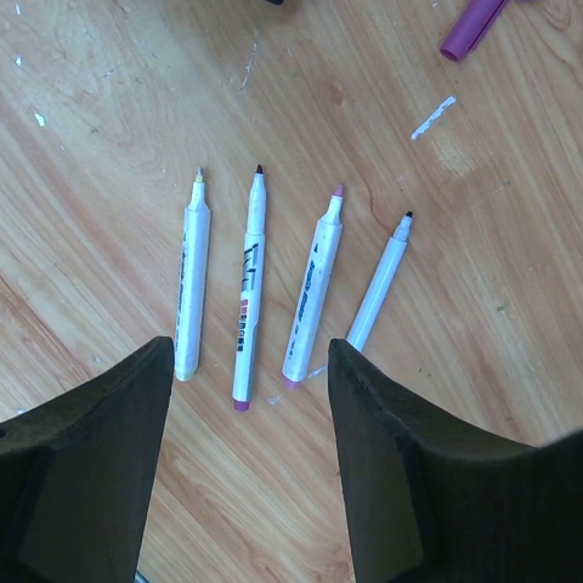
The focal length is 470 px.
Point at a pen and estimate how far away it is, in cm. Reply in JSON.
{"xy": [255, 219], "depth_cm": 23.1}
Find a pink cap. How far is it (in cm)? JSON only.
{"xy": [458, 49], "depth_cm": 20.6}
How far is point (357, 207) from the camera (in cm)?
23.7
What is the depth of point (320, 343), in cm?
26.0
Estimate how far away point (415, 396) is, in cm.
9.7
